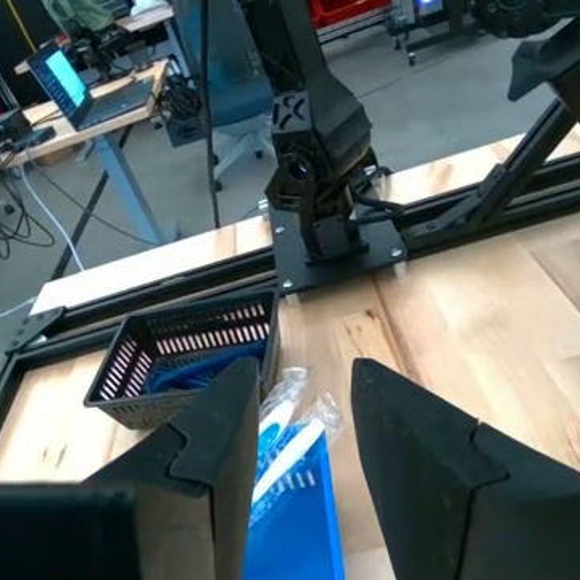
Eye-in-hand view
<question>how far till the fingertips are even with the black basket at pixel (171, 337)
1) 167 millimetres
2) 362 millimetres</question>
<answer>2</answer>
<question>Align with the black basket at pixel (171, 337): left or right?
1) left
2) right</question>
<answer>1</answer>
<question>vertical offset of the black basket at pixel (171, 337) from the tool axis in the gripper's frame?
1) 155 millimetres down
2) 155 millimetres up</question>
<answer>1</answer>
